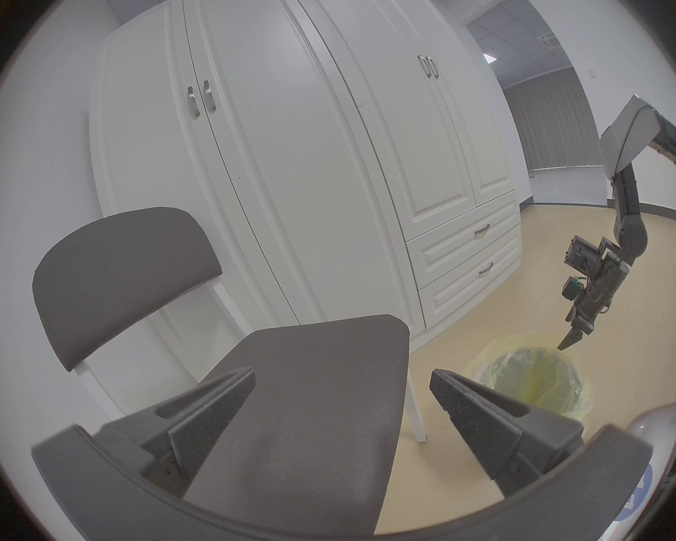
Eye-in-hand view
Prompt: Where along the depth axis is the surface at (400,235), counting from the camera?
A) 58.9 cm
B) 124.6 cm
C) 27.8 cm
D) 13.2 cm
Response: A

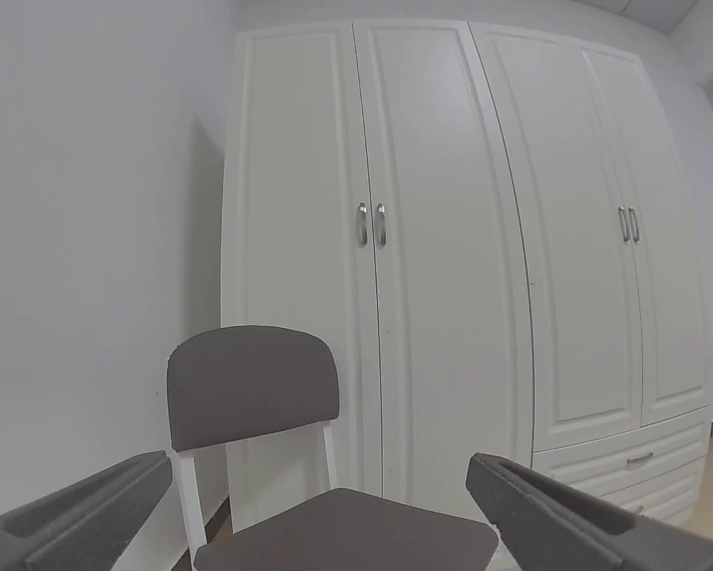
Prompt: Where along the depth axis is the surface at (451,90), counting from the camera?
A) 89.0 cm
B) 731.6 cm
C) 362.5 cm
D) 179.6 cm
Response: A

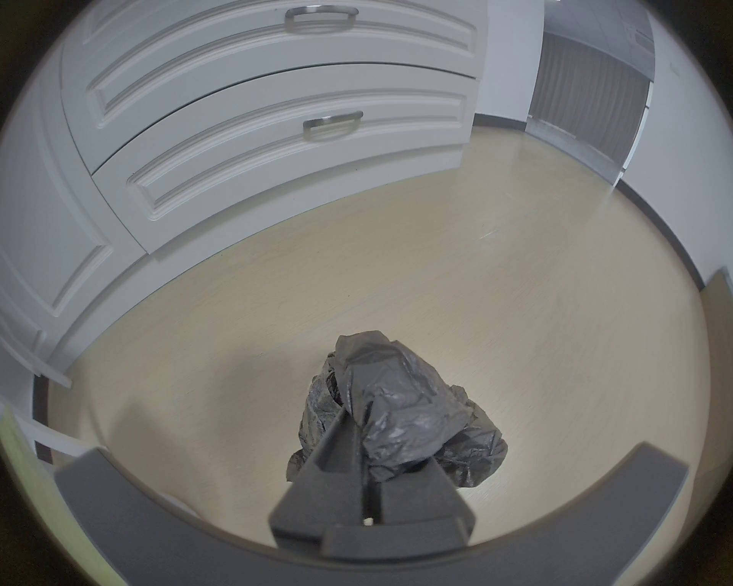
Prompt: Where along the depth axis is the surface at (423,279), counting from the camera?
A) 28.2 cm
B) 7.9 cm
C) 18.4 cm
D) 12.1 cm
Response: A

